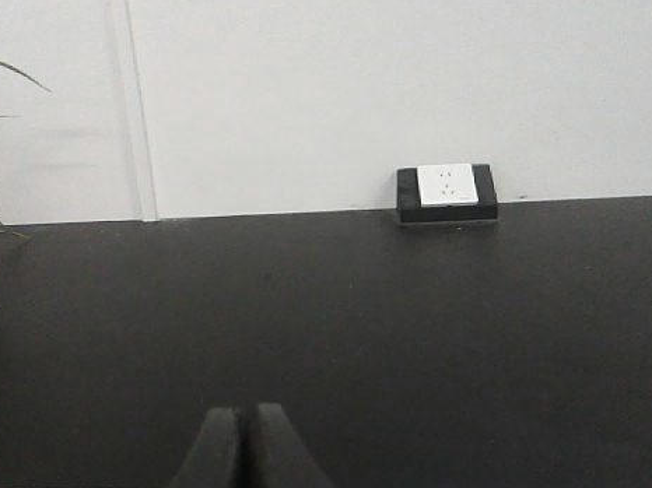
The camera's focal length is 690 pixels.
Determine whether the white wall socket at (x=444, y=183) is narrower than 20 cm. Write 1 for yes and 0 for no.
1
